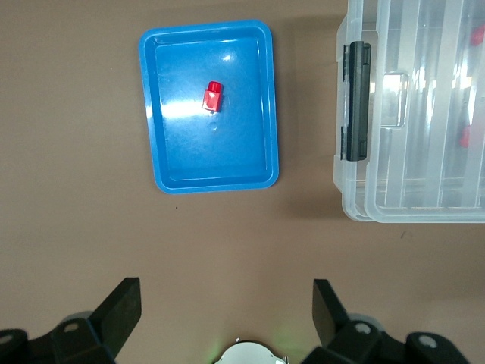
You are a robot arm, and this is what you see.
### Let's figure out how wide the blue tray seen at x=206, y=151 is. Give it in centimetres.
26.3 centimetres

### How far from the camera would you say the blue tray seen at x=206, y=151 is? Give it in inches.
25.2 inches

